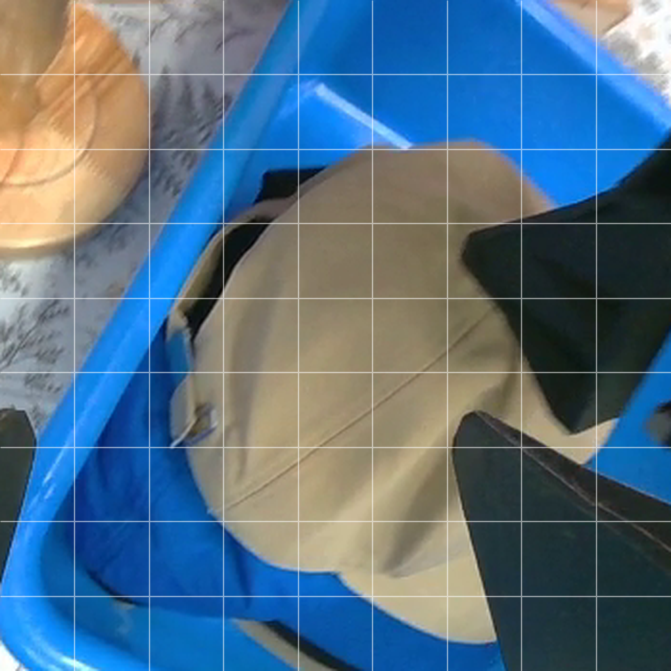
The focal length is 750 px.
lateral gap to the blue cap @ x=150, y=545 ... Left: 4.2 cm
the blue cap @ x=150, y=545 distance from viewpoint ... 31.0 cm
